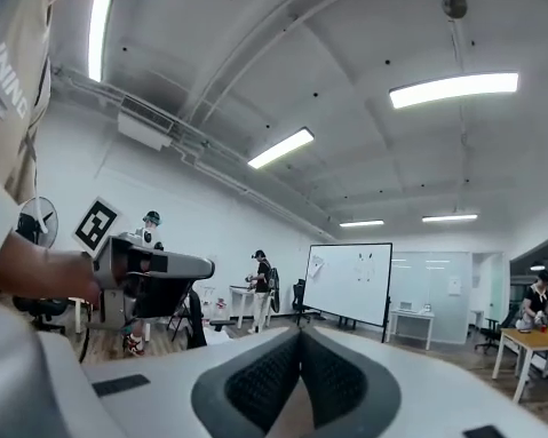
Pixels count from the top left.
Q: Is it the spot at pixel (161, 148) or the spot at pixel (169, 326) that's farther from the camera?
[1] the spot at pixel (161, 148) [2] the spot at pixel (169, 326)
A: [1]
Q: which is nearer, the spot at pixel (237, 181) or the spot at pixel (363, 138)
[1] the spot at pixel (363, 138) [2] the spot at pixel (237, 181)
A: [1]
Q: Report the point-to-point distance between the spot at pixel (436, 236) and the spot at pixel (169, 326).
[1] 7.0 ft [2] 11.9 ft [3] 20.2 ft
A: [3]
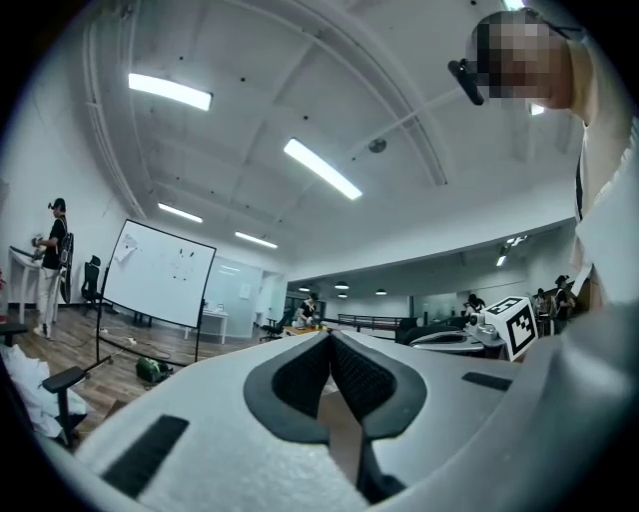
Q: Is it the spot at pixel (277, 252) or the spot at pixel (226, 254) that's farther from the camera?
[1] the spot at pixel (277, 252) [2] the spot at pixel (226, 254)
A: [1]
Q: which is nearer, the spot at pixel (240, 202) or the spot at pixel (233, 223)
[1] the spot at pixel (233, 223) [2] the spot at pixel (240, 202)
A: [2]
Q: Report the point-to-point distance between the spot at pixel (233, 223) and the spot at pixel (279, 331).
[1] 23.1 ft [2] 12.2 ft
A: [2]
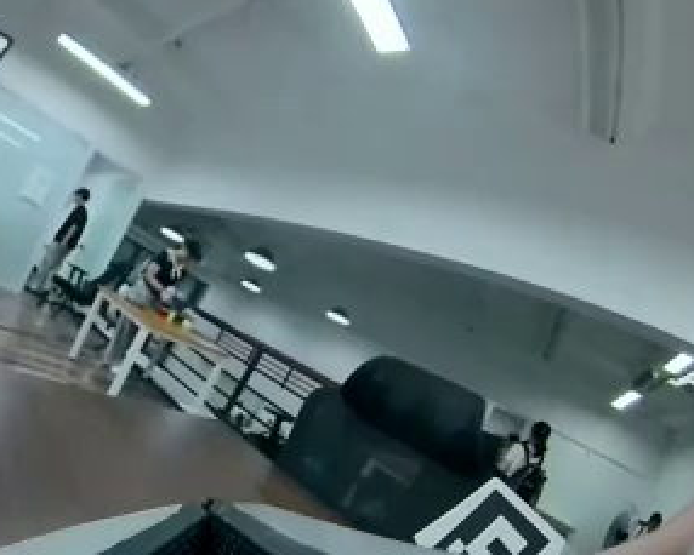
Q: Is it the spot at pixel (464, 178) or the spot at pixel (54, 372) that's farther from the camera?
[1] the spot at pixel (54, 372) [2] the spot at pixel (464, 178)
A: [2]
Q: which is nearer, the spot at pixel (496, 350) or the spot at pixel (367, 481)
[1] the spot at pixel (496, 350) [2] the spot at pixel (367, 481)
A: [2]
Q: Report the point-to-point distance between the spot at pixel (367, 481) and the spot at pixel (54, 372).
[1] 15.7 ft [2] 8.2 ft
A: [2]
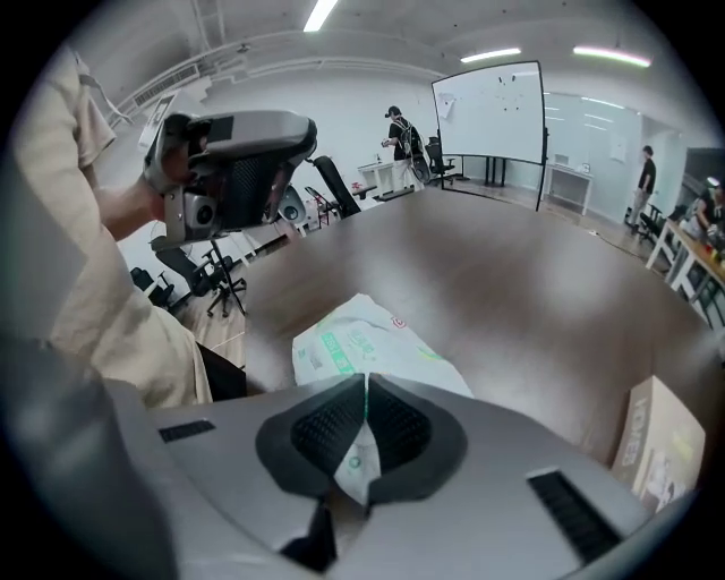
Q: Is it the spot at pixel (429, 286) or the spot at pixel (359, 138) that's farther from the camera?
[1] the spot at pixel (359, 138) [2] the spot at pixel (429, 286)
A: [1]
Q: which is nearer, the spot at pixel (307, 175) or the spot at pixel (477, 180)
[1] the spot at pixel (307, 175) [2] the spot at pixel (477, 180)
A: [1]
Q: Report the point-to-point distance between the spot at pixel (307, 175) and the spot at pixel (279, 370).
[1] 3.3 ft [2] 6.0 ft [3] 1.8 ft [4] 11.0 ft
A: [4]
